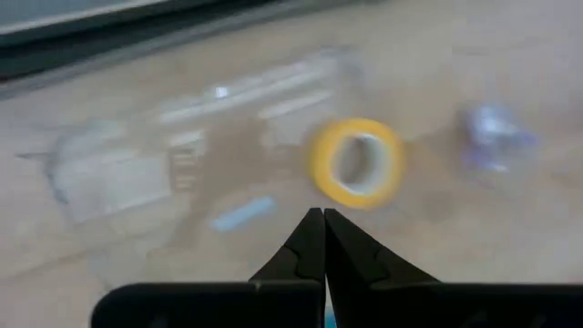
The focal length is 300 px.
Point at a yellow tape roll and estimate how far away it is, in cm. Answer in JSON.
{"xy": [363, 195], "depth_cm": 20.2}
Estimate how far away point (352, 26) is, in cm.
21.1
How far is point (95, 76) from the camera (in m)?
0.180
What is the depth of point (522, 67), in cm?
24.8
